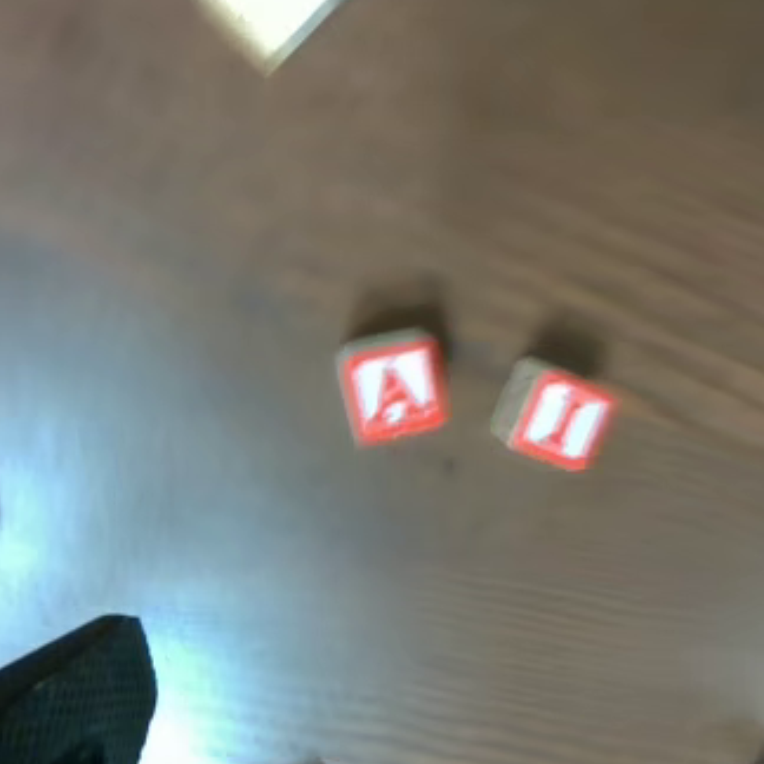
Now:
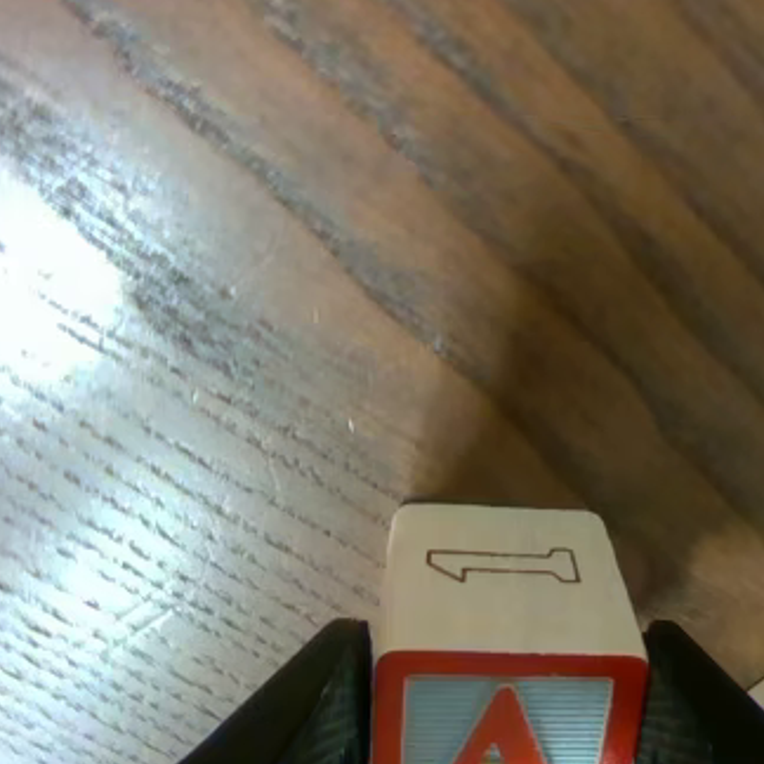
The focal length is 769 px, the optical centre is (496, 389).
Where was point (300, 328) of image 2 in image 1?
[282, 295]
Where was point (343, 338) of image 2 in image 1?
[298, 293]
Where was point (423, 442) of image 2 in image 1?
[340, 321]
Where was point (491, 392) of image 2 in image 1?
[356, 293]
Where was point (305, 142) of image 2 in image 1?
[262, 232]
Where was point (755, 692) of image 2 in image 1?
[511, 377]
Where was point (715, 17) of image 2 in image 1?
[372, 146]
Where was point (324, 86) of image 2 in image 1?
[261, 212]
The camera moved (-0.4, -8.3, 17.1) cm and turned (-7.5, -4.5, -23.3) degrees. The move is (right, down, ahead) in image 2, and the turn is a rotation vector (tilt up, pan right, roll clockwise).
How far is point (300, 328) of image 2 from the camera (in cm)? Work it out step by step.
Match in image 1: (282, 295)
Lens distortion: small
With the camera's turn undone = (282, 295) rotated by (7.5, 4.5, 23.3) degrees = (414, 129)
Disparity in y = 129 - 328 = -199 px
Pixels from centre = 129 - 389 = -260 px
Depth = (focal length · move down - pixels from centre · move ahead) / disparity = (769 · (-8.3) - (-260) · 17.1) / (-199) = (-6382.7 - (-4446)) / (-199) = -1936.7 / (-199) = 9.7 cm
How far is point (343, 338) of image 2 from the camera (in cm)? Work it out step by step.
Match in image 1: (298, 293)
Lens distortion: small
With the camera's turn undone = (298, 293) rotated by (7.5, 4.5, 23.3) degrees = (430, 133)
Disparity in y = 133 - 338 = -205 px
Pixels from centre = 133 - 389 = -256 px
Depth = (focal length · move down - pixels from centre · move ahead) / disparity = (769 · (-8.3) - (-256) · 17.1) / (-205) = (-6382.7 - (-4377.6)) / (-205) = -2005.1 / (-205) = 9.8 cm
